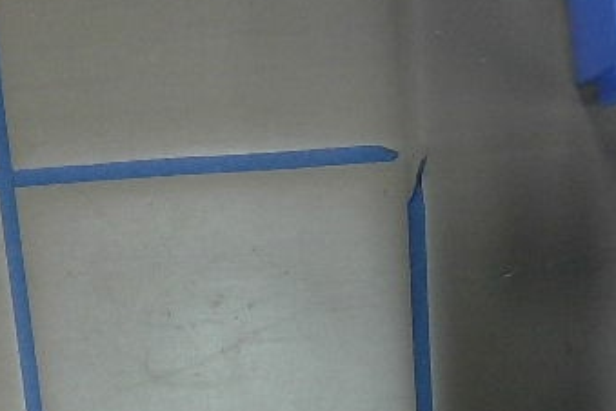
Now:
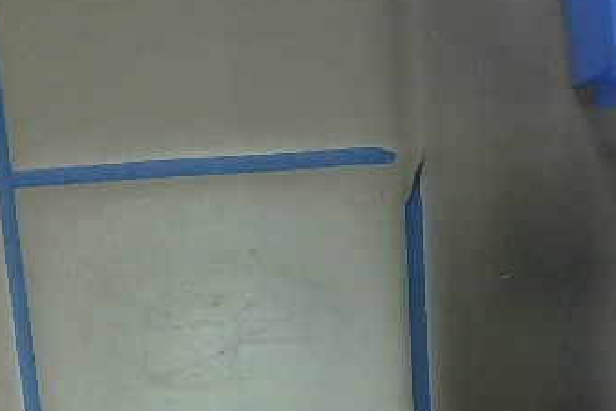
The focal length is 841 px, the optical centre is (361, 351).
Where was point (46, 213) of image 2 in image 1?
[47, 212]
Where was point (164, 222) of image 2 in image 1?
[165, 221]
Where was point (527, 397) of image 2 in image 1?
[530, 396]
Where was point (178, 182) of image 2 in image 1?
[180, 181]
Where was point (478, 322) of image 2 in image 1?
[481, 321]
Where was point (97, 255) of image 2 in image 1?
[98, 254]
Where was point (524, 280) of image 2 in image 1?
[526, 279]
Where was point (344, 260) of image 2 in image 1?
[346, 259]
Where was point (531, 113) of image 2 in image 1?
[534, 111]
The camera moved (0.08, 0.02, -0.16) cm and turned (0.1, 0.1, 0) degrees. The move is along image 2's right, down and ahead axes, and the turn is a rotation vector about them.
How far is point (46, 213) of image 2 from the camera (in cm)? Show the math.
In image 1: (47, 212)
Lens distortion: small
Corrected for the turn = (47, 212) rotated by (-0.1, -0.1, 0) degrees = (45, 213)
Parallax in x = 45 - 46 = -1 px, too small to triangulate
Estimated depth ≈ 50.4 cm
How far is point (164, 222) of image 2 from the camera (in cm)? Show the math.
In image 1: (165, 221)
Lens distortion: small
Corrected for the turn = (165, 221) rotated by (-0.1, -0.1, 0) degrees = (164, 222)
Parallax in x = 164 - 164 = 0 px, too small to triangulate
Estimated depth ≈ 50.1 cm
